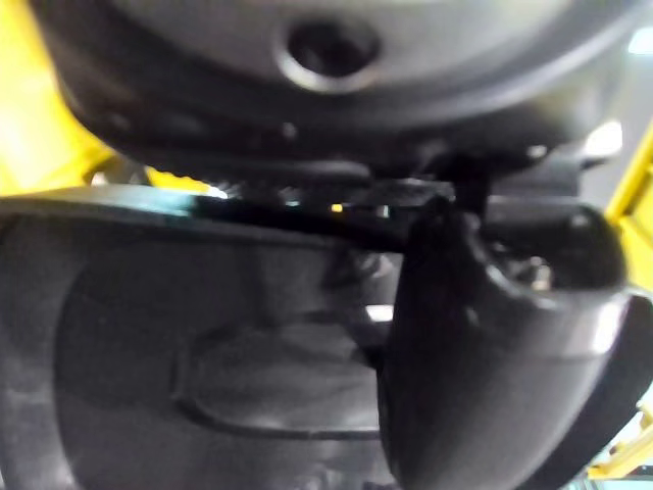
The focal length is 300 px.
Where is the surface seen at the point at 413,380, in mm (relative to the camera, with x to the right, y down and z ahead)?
(17, 26, 69)

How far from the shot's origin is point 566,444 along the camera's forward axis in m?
0.16

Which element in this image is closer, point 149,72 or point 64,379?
point 149,72

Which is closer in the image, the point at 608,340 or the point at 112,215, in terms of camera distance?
the point at 608,340

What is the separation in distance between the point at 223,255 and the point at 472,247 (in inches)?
2.88

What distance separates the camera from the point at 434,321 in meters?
0.06

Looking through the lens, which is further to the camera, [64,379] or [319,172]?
[64,379]

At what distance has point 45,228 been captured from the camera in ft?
0.31

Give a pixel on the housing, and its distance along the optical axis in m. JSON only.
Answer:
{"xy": [153, 337], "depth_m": 0.113}

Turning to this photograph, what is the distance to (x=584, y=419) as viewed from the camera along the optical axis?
15.3 cm

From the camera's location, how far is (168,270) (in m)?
0.10

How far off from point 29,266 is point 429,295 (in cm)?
12.9

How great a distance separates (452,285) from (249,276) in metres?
0.07

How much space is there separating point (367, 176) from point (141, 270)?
8.5cm

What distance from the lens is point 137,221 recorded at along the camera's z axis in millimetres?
81

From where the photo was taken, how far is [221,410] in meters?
0.13

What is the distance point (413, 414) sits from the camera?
0.231 ft

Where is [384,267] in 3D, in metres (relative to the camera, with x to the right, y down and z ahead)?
(0.013, 0.001, 0.092)
